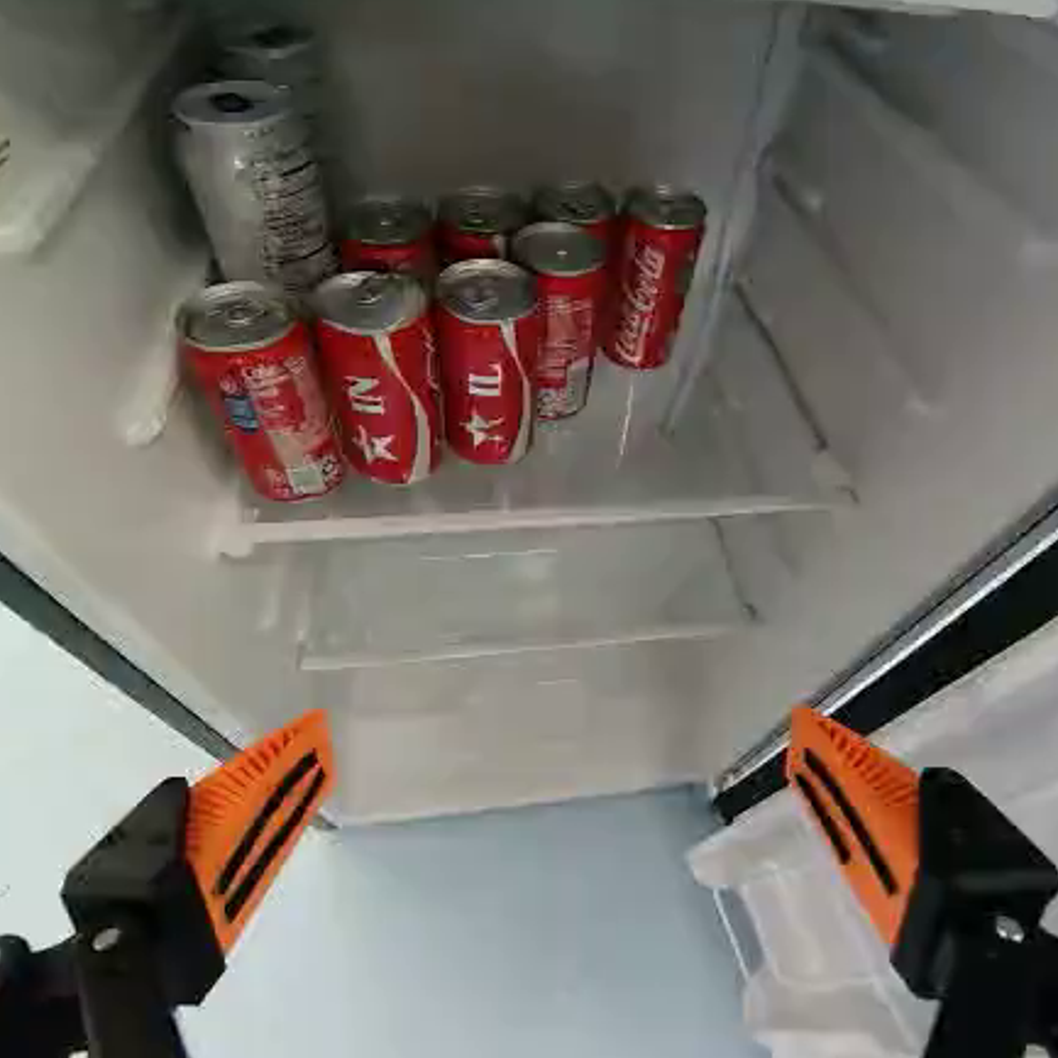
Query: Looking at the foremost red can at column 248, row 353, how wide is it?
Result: 0.052m
